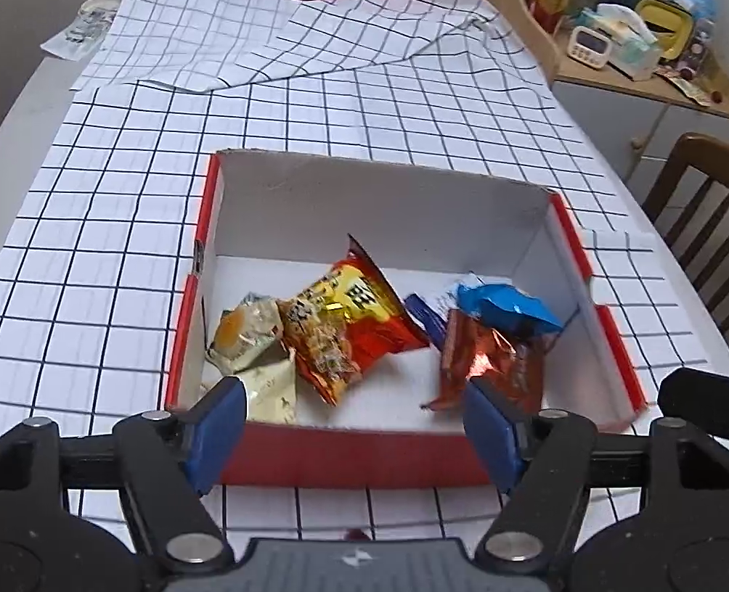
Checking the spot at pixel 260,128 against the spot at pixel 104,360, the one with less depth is the spot at pixel 104,360.
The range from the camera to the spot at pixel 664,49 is 38.6 inches.
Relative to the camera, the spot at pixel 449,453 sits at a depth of 11.6 inches.
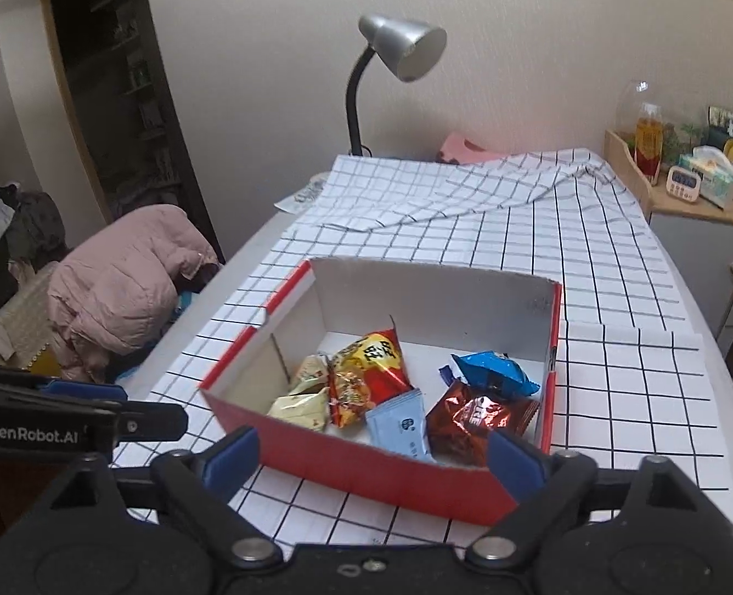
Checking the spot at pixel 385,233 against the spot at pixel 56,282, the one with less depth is the spot at pixel 385,233.
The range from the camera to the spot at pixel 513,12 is 30.5 inches.
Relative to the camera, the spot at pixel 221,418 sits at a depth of 13.1 inches.
